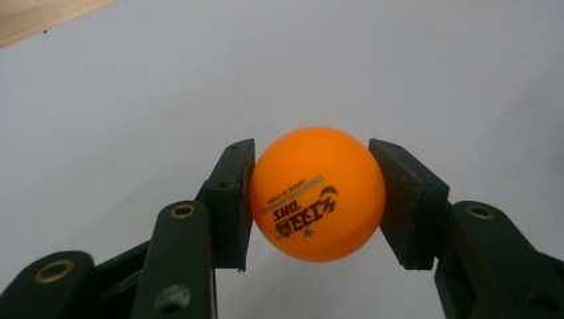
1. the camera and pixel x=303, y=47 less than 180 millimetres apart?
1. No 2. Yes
1
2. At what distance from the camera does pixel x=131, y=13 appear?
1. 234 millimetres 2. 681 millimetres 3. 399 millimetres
1
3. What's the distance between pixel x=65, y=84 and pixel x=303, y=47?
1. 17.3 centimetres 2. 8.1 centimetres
1
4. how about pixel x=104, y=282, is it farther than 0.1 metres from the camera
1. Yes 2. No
2
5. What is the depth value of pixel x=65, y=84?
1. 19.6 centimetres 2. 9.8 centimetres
1
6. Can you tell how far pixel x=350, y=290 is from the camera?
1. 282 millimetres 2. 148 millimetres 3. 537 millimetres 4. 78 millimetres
2
